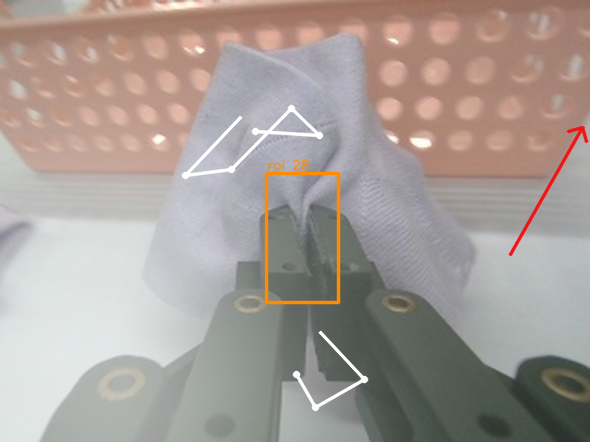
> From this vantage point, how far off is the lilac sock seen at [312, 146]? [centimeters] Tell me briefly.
10.4 centimeters or so.
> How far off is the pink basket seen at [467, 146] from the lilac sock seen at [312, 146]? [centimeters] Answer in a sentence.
They're about 9.4 centimeters apart.
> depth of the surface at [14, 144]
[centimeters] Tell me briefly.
20.1 centimeters.
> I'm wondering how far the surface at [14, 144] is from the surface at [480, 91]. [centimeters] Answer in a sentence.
It's about 22.2 centimeters.
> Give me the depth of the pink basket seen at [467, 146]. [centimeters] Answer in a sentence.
The camera is 17.0 centimeters from the pink basket seen at [467, 146].
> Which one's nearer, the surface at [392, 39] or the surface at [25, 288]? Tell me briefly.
Closer: the surface at [392, 39]
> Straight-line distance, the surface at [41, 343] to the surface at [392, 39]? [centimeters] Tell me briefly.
About 16.8 centimeters apart.
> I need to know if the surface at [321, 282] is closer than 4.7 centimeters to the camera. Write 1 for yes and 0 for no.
0
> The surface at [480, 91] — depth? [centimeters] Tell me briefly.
About 15.1 centimeters from the camera.
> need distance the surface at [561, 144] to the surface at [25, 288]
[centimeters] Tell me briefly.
22.8 centimeters
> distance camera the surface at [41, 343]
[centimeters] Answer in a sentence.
The surface at [41, 343] sits about 14.3 centimeters away.
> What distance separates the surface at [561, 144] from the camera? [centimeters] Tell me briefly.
Looks like 16.6 centimeters.
